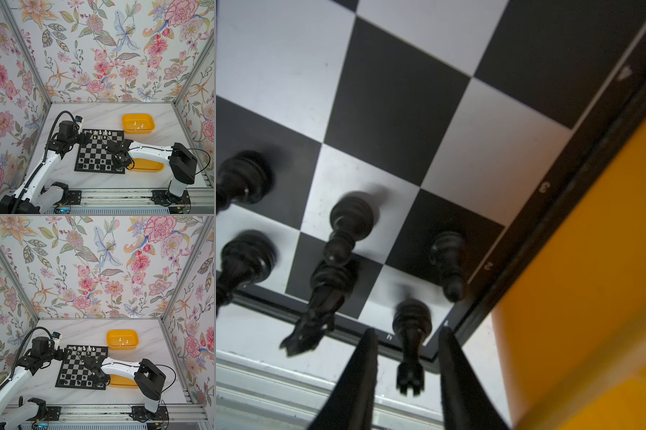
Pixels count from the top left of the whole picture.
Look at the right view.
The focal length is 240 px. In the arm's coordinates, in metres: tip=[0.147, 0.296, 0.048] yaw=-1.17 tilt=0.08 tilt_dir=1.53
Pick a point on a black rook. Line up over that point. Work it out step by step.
Black rook: pixel (410, 372)
Where the gripper would land: (405, 318)
Offset right in the picture ~ 0.003 m
Offset up in the picture ~ -0.004 m
Picture right, in the arm's axes = (cos(yaw), sin(yaw)) = (cos(-1.17), sin(-1.17)) = (0.390, -0.921)
Picture up, in the arm's axes = (-sin(yaw), cos(yaw)) = (0.921, 0.390)
Move = offset right * picture right + offset up * picture up = 0.003 * (0.390, -0.921) + (-0.004) * (0.921, 0.390) = (-0.003, -0.004) m
New position = tip + move = (0.147, 0.296) + (-0.003, -0.004) = (0.144, 0.292) m
Distance to move = sqrt((-0.003)**2 + (-0.004)**2) = 0.005 m
Lined up to begin with (within 0.02 m)? 0.005 < 0.02, so yes
